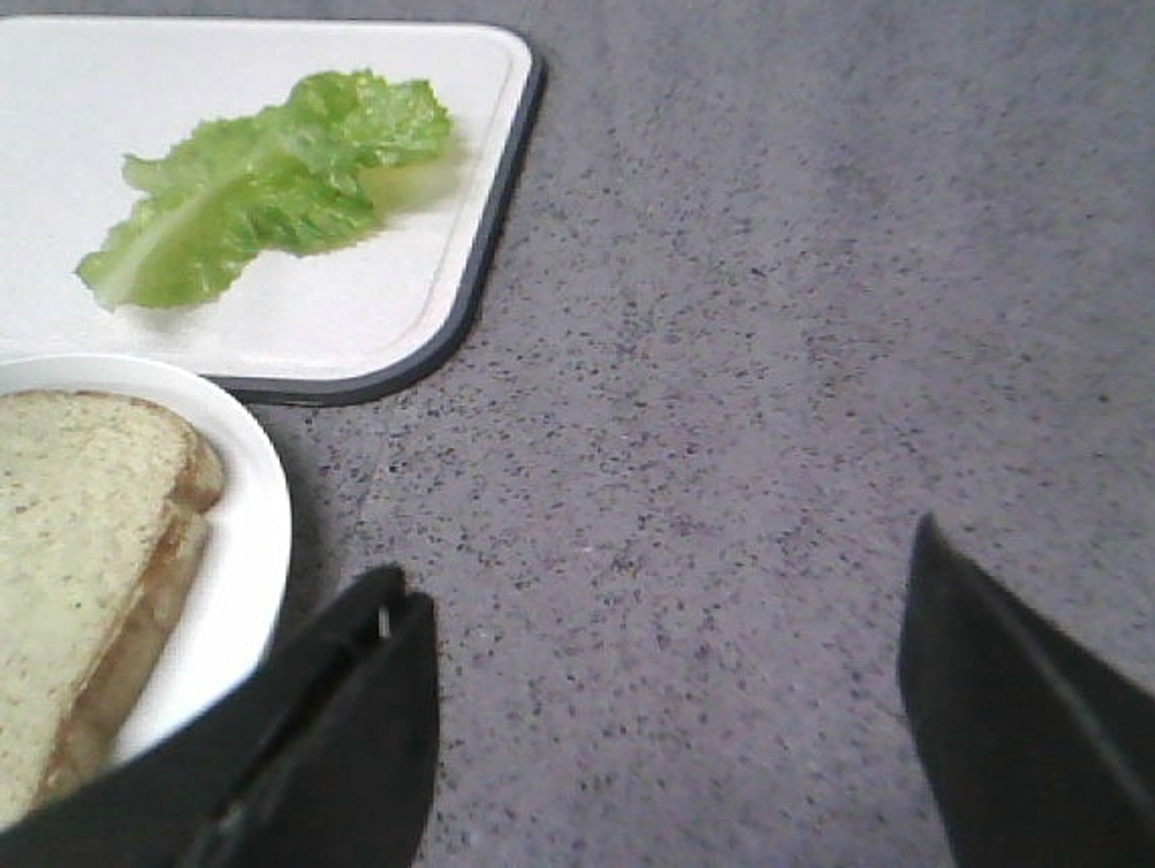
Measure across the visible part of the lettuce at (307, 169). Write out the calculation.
Real span ≈ 14.8 cm
Edges: (75, 270), (444, 111)
Span in the image = sqrt((444 - 75)^2 + (270 - 111)^2) = 402 px
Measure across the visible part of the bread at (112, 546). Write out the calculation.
Real span ≈ 10.2 cm
Edges: (112, 396), (112, 743)
Span in the image = 743 - 396 = 347 px
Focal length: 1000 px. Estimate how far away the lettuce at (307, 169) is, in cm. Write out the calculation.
Depth = focal length * real span / span in the image = 1000 * 14.8 / 402 = 36.8 cm
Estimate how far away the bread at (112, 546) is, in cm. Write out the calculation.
Depth = focal length * real span / span in the image = 1000 * 10.2 / 347 = 29.4 cm
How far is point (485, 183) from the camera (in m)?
0.414
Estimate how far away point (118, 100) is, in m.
0.467
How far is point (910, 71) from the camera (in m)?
0.467
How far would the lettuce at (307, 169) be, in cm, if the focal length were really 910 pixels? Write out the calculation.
Depth = focal length * real span / span in the image = 910 * 14.8 / 402 = 33.5 cm
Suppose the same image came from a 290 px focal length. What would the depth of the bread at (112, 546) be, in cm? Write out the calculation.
Depth = focal length * real span / span in the image = 290 * 10.2 / 347 = 8.5 cm
